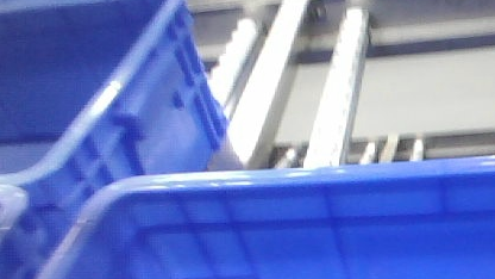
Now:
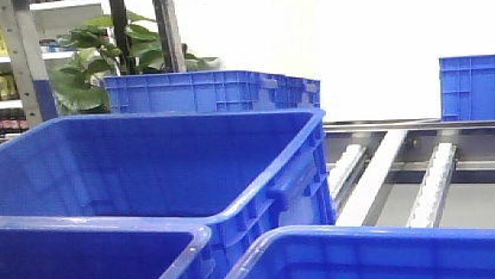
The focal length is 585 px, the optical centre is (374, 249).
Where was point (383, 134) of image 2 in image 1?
[278, 6]
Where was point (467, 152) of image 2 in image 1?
[381, 18]
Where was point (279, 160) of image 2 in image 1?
[124, 71]
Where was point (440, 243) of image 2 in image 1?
[335, 188]
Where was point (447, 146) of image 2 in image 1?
[358, 12]
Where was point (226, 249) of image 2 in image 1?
[63, 210]
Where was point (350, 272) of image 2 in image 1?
[225, 231]
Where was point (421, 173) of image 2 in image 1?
[329, 52]
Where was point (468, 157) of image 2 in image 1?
[383, 25]
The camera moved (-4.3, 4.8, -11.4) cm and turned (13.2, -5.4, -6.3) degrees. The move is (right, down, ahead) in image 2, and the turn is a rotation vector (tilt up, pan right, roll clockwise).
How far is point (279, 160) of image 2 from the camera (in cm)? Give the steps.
Match in image 1: (124, 71)
Lens distortion: small
With the camera's turn undone = (124, 71) rotated by (-13.2, 5.4, 6.3) degrees = (209, 193)
Disparity in x = 209 - 279 = -70 px
Pixels from centre = 209 - 374 = -165 px
Depth = (focal length × move right - pixels from centre × move ahead) / disparity = (585 × (-4.3) - (-165) × (-11.4)) / (-70) = (-2515.5 - 1881) / (-70) = -4396.5 / (-70) = 62.8 cm
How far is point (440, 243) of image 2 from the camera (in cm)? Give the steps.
Match in image 1: (335, 188)
Lens distortion: small
With the camera's turn undone = (335, 188) rotated by (-13.2, 5.4, 6.3) degrees = (390, 322)
Disparity in y = 322 - 243 = 79 px
Pixels from centre = 322 - 249 = 73 px
Depth = (focal length × move down - pixels from centre × move ahead) / disparity = (585 × 4.8 - 73 × (-11.4)) / 79 = (2808 - (-832.2)) / 79 = 3640.2 / 79 = 46.1 cm
